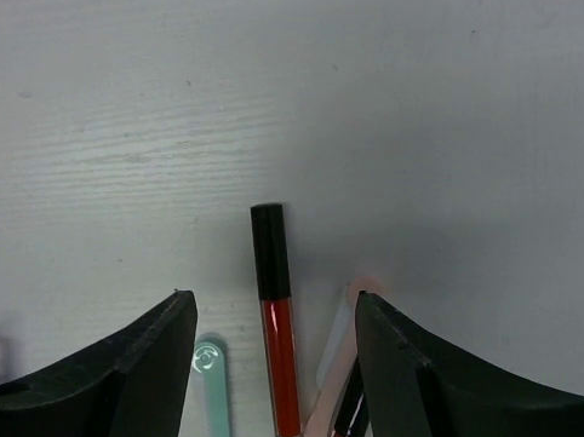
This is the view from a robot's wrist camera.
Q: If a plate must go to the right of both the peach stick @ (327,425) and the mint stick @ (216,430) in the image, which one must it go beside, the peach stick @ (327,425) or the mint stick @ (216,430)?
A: The peach stick.
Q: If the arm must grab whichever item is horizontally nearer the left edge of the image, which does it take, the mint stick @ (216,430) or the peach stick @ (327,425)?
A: The mint stick.
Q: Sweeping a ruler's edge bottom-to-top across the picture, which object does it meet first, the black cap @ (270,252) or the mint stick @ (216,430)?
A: The mint stick.
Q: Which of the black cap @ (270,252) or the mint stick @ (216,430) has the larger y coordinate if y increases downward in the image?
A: The mint stick.
